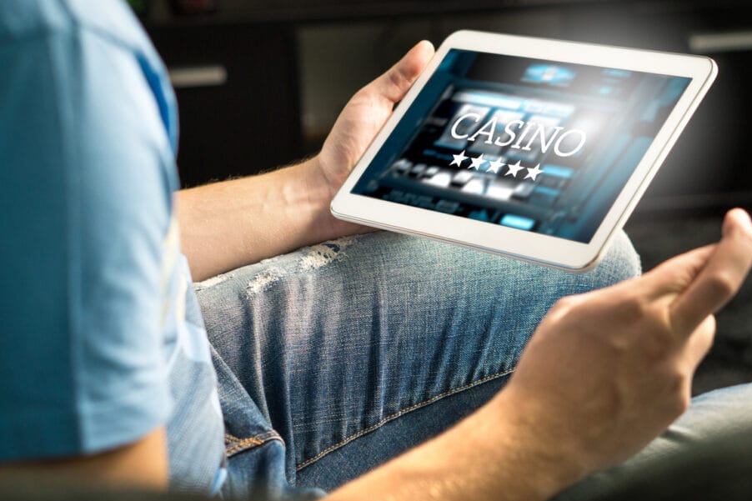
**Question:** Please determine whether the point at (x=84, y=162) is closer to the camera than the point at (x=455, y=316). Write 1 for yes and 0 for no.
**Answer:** 1

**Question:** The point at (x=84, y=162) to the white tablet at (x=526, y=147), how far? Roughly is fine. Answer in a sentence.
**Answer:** I'd say 34 cm.

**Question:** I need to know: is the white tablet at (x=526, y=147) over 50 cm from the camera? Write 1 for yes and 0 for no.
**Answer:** 1

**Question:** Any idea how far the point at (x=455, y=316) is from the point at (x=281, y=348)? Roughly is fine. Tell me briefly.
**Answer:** ~11 cm

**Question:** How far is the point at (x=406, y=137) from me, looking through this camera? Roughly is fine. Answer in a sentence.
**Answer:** I'd estimate 95 cm.

